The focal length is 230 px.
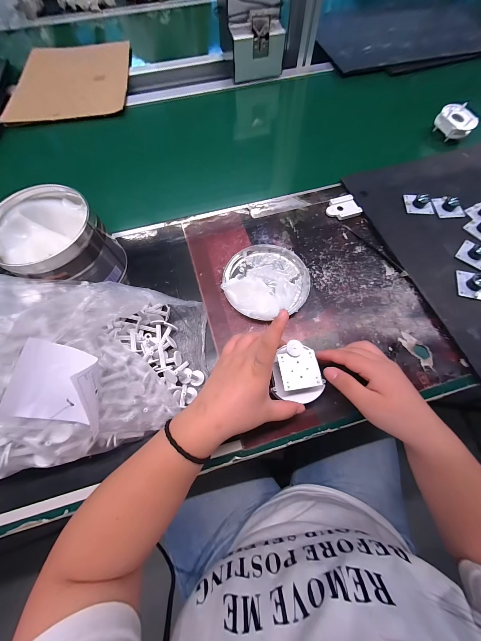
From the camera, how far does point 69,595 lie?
188mm

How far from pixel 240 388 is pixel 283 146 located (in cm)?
89.5

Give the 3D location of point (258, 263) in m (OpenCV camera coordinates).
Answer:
(0.029, -0.092, 0.375)

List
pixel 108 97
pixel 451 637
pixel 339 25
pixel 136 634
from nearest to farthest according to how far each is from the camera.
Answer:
pixel 451 637, pixel 136 634, pixel 108 97, pixel 339 25

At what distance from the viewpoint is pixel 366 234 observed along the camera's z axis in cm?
39.1

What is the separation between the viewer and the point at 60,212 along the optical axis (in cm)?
32.6

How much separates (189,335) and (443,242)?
43.8cm

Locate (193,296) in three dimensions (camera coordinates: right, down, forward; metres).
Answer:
(-0.072, -0.037, 0.355)

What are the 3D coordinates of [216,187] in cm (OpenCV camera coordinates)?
(-10.0, -55.3, 96.3)

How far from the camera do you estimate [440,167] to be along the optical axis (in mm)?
435

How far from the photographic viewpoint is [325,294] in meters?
0.352

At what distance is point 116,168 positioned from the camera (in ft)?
2.671

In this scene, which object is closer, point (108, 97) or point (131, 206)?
point (108, 97)

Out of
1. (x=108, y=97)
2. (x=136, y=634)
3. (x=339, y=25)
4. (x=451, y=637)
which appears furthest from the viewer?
(x=339, y=25)

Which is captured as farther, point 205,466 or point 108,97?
point 108,97

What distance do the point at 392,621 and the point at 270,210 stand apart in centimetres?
49.1

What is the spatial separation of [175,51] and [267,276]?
1.612 meters

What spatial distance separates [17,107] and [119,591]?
2.977 feet

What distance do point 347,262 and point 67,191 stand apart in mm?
416

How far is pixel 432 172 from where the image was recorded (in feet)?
1.418

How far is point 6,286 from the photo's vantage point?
262 millimetres

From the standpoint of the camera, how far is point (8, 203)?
0.298 metres

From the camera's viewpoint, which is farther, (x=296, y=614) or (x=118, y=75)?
(x=118, y=75)
